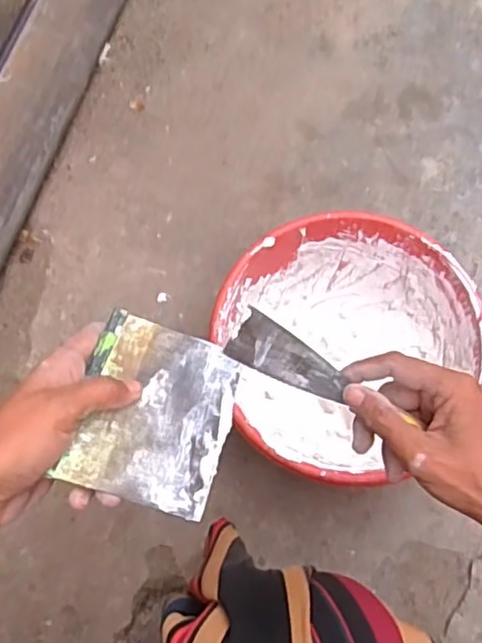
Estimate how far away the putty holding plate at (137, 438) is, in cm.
37.6
